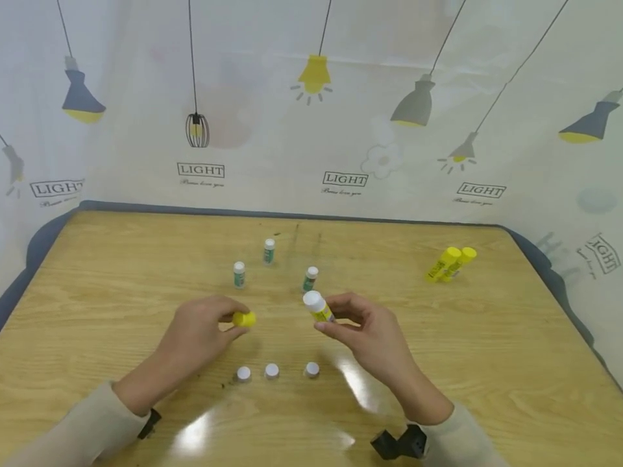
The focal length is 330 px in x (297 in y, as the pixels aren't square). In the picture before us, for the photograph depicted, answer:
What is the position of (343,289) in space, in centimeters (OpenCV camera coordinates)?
(5.9, 12.0, 63.1)

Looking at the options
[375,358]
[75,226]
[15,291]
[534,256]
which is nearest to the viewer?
[375,358]

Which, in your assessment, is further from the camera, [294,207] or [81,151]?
[294,207]

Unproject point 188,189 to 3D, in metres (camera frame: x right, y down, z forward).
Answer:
(-0.255, -0.103, 0.653)

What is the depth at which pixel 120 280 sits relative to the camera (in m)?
0.559

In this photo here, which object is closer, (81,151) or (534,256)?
(81,151)

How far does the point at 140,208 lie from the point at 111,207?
0.061 metres

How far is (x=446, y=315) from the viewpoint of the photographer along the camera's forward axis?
634 mm

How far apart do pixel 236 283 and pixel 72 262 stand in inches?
12.46

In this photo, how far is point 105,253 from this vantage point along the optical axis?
0.590 m

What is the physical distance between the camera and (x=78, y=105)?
0.461m

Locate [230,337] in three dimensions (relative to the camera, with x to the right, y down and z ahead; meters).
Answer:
(-0.108, 0.152, 0.420)

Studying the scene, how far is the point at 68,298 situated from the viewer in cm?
52.3

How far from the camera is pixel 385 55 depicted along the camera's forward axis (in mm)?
520

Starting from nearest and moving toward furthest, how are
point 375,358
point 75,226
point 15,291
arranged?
point 375,358 < point 15,291 < point 75,226

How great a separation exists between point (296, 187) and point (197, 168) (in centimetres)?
20.6

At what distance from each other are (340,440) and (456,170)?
1.873ft

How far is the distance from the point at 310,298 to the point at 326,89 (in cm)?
38.0

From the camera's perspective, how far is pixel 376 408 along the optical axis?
1.615 feet

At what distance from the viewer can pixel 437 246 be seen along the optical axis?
2.498 ft

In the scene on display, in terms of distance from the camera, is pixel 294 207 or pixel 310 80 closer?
pixel 310 80

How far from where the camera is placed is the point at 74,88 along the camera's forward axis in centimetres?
44.4

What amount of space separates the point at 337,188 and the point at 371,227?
0.143 metres
